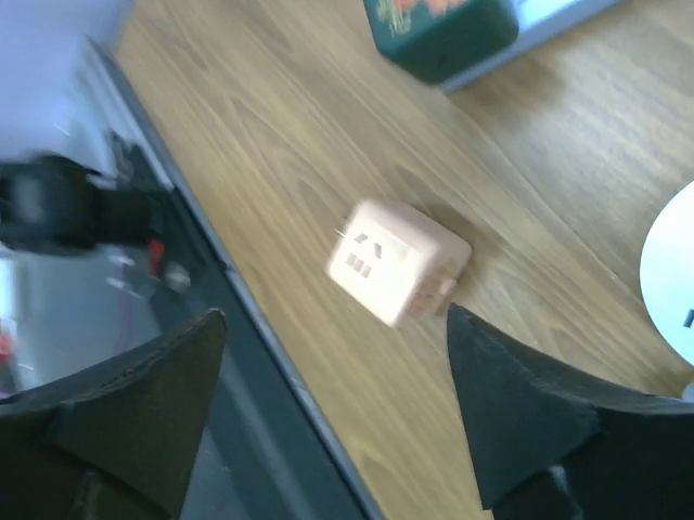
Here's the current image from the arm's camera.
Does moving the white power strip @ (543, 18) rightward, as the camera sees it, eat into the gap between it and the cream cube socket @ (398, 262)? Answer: No.
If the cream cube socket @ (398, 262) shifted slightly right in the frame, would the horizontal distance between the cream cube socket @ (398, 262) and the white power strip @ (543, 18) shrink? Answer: Yes.
